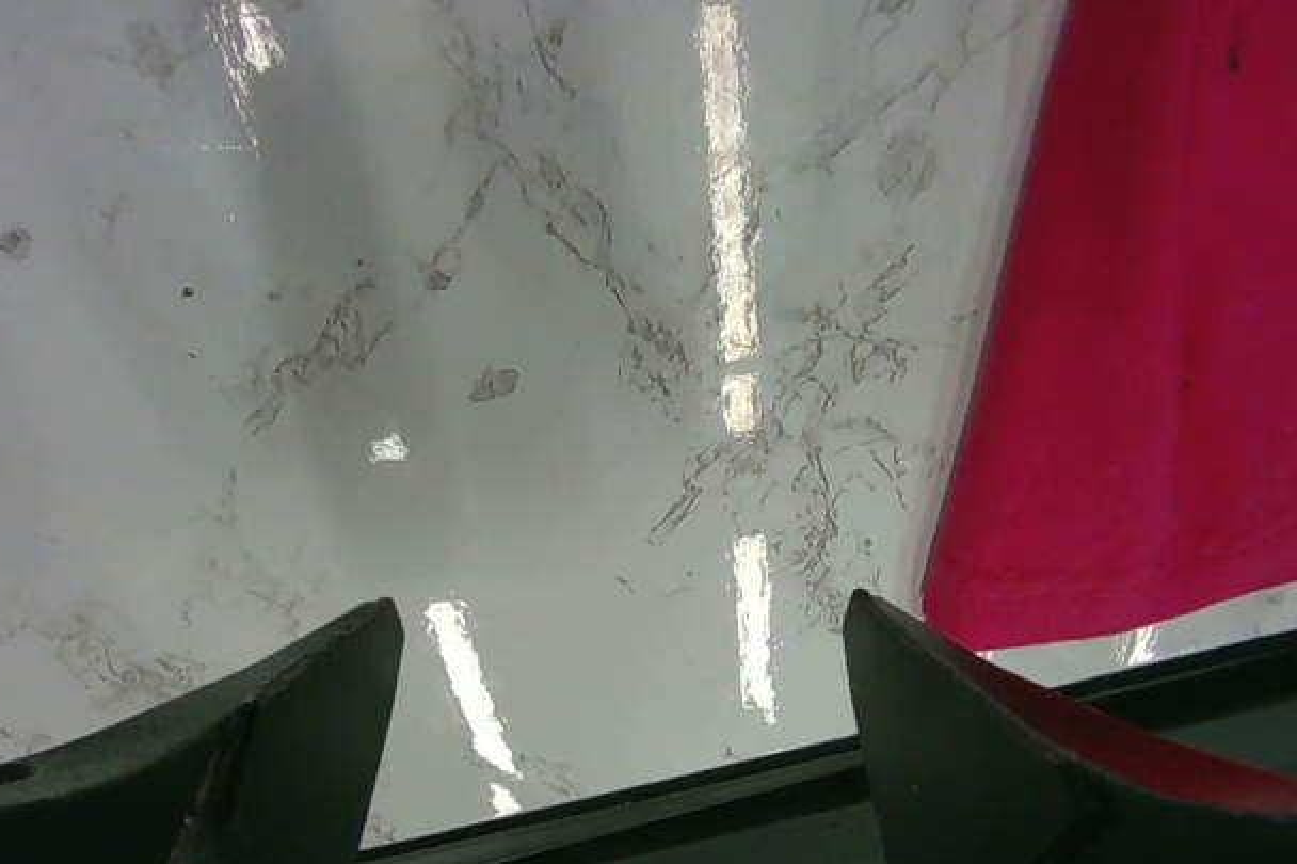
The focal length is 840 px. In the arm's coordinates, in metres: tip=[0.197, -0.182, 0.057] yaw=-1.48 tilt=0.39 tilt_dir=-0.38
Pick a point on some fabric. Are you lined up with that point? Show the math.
Fabric: pixel (1123, 491)
Spot straight below the gripper: (579, 487)
Gap right in the image ≈ 0.133 m
Gap up in the image ≈ -0.008 m
Image right, in the arm's axes = (cos(yaw), sin(yaw)) = (cos(-1.48), sin(-1.48)) = (0.091, -0.996)
Image up, in the arm's axes = (-sin(yaw), cos(yaw)) = (0.996, 0.091)
Move = gap right × image right + gap up × image up = 0.133 × (0.091, -0.996) + (-0.008) × (0.996, 0.091) = (0.004, -0.133) m
Goal = tip + move = (0.197, -0.182) + (0.004, -0.133) = (0.201, -0.315) m
Length of the move = √(0.004² + (-0.133)²) = 0.133 m
Lined up (within 0.02 m)? 0.133 ≥ 0.02, so no
